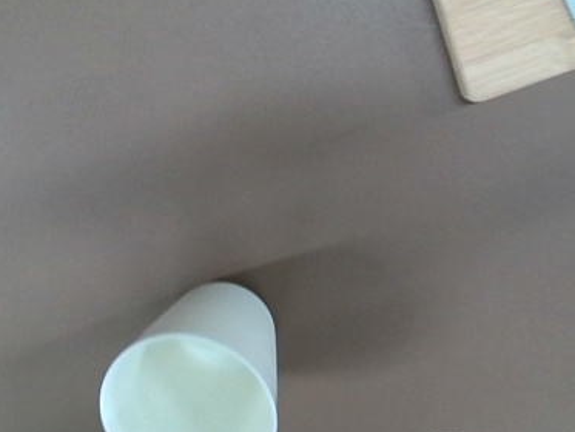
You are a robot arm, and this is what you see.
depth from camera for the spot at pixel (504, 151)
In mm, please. 285
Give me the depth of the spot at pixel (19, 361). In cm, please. 34.2
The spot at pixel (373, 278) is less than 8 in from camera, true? Nope
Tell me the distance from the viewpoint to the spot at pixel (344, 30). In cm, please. 27.6
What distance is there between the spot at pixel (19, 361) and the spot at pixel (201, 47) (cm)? 20.7
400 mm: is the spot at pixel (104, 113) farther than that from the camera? Nope
